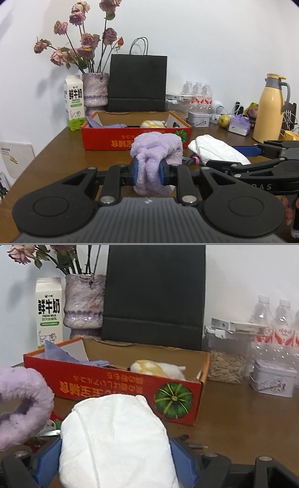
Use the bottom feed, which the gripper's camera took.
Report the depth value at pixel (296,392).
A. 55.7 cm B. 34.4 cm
A
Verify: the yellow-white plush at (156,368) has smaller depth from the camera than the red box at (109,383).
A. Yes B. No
B
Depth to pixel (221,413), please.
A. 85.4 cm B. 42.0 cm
B
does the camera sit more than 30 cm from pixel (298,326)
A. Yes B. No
A
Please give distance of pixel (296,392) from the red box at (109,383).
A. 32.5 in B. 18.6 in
B
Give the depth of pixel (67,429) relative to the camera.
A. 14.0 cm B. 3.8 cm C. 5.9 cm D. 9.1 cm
A
